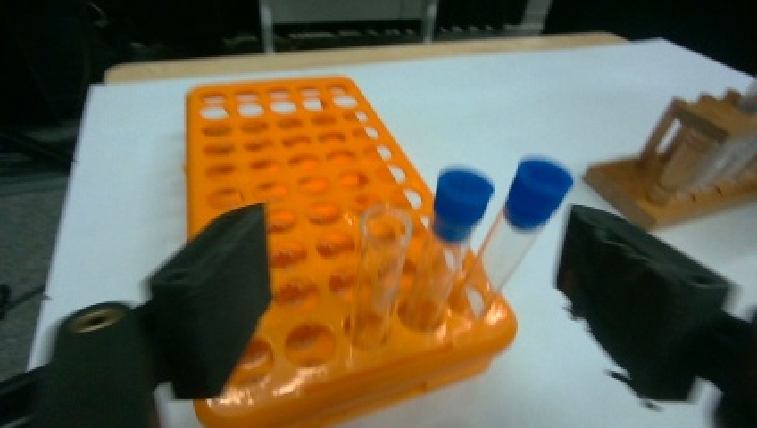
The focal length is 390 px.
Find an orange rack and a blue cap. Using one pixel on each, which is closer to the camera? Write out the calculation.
Orange rack: at (293, 147), depth ≈ 23.6 cm
Blue cap: at (543, 182), depth ≈ 11.1 cm
Compare the depths: 11.1 < 23.6
Closer: blue cap
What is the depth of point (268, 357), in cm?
14.0
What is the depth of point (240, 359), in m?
0.078
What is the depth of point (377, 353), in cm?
14.3
